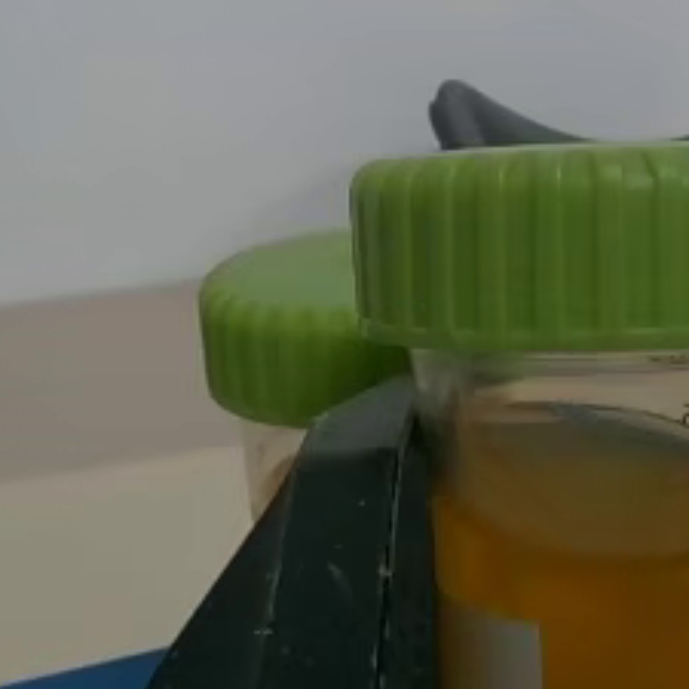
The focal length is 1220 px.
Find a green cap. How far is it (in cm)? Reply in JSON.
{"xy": [669, 246], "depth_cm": 7.3}
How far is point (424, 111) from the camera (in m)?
0.556
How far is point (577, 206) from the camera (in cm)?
7.3
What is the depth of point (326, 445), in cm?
8.6
